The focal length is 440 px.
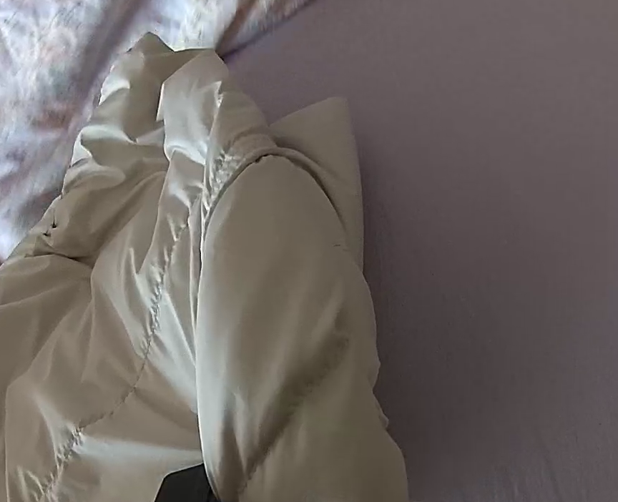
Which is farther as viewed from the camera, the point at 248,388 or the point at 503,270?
the point at 503,270

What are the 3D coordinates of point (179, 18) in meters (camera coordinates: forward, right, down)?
(0.260, -0.081, -0.161)

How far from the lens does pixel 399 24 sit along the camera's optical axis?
0.656ft

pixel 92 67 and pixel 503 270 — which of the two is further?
pixel 92 67

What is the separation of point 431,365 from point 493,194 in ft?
0.217

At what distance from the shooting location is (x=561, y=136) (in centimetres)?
14.5

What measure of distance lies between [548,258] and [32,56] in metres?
0.307

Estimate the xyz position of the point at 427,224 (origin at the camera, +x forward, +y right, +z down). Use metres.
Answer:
(0.161, 0.044, -0.011)

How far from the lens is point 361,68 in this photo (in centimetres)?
20.2

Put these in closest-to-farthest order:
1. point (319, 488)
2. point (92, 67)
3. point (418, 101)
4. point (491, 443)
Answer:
point (319, 488), point (491, 443), point (418, 101), point (92, 67)

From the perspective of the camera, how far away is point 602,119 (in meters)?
0.138

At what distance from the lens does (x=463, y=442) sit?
13.0cm

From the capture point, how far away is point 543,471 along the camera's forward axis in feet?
0.375

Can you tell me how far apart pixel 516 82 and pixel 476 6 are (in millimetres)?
55

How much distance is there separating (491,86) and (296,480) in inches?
6.51

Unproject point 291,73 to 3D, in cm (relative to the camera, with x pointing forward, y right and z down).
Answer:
(22.5, -0.8, -9.7)

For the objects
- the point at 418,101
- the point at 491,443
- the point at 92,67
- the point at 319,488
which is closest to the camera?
the point at 319,488

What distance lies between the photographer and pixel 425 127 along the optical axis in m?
0.174

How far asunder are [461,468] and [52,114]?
0.320m

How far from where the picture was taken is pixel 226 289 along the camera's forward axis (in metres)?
0.087

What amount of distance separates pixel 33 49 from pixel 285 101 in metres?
0.175

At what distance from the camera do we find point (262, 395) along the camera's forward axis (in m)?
0.078
